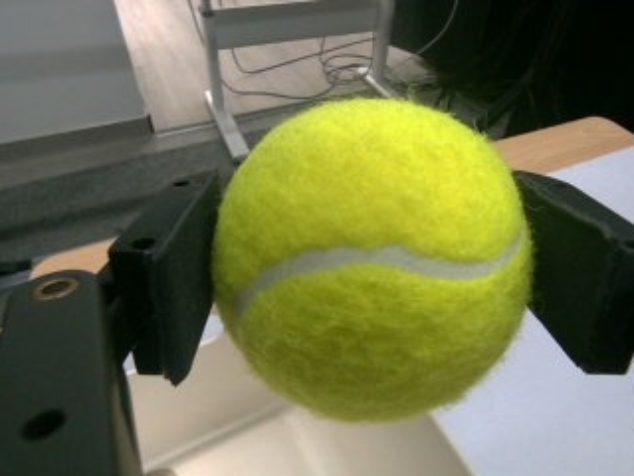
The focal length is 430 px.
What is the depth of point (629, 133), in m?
0.649
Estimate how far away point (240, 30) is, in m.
1.640
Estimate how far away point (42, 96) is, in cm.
138.3
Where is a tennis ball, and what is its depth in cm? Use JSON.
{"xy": [373, 258], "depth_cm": 7.3}
